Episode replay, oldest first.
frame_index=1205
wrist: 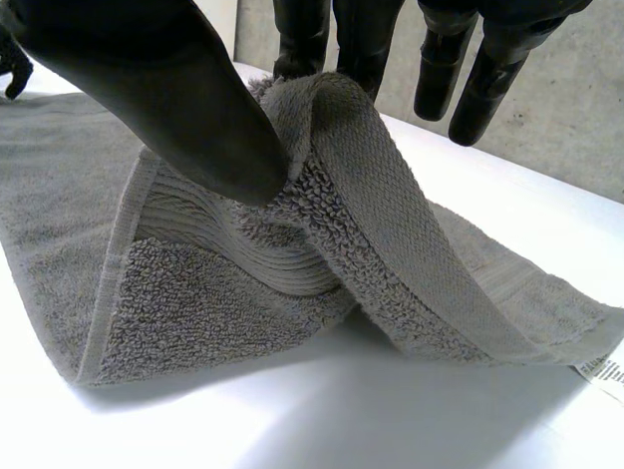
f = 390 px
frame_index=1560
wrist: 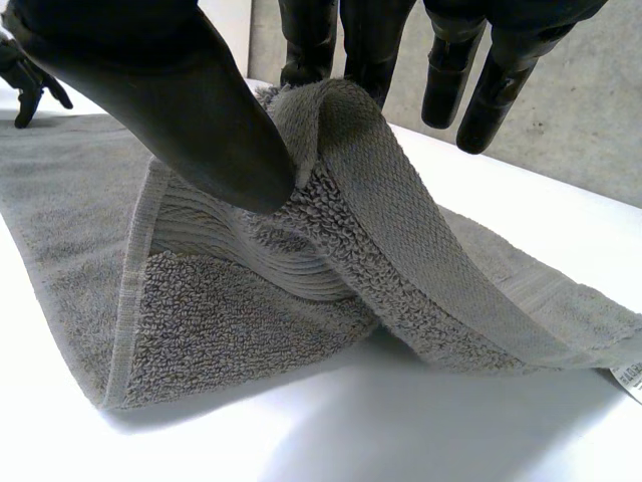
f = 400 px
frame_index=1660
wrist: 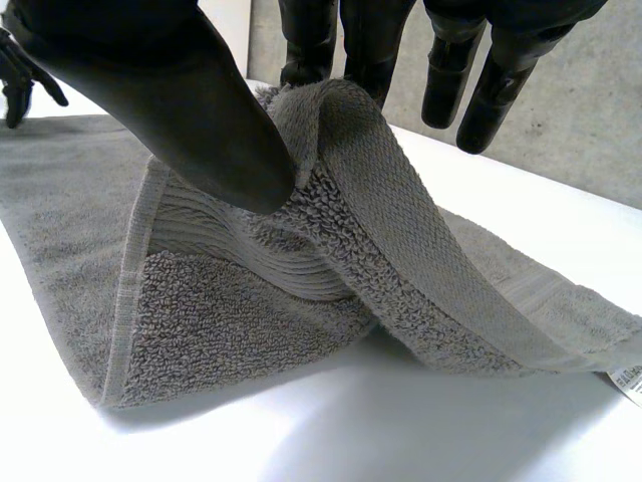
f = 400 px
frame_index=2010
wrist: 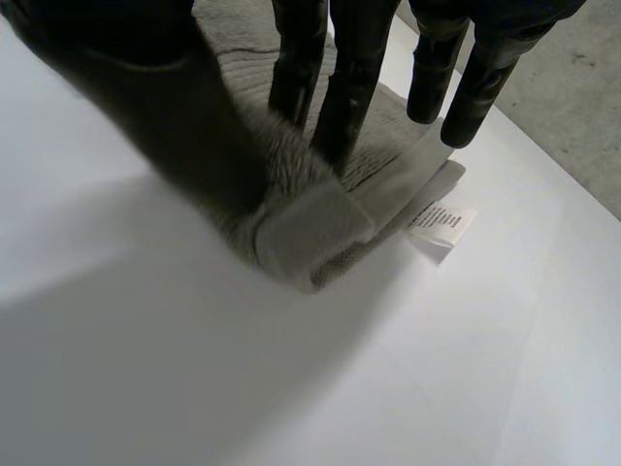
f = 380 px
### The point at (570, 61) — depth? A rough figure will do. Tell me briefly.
The camera is 51 cm from the point at (570, 61).

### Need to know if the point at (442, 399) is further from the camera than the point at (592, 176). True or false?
False.

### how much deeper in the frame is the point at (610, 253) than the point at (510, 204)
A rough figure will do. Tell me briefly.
I'd say 8 cm.

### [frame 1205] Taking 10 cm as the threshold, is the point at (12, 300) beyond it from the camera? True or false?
True.

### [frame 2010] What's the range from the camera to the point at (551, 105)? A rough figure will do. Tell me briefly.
Close to 53 cm.

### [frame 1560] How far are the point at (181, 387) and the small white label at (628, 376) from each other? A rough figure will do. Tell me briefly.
Around 26 cm.

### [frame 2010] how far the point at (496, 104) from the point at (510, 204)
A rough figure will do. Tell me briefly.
Looks like 34 cm.

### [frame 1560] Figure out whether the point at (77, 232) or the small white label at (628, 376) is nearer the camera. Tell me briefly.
Looks like the small white label at (628, 376).

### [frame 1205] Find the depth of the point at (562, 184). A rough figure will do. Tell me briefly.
Around 64 cm.

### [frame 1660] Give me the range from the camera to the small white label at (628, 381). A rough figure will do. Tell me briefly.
Depth: 24 cm.

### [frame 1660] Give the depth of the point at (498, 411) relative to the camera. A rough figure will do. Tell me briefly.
Roughly 21 cm.

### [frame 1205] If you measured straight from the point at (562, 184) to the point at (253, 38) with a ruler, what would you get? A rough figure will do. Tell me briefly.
It's about 83 cm.

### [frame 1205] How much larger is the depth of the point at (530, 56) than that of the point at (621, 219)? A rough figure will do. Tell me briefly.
The gap is 10 cm.

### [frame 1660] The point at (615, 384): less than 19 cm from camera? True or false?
False.

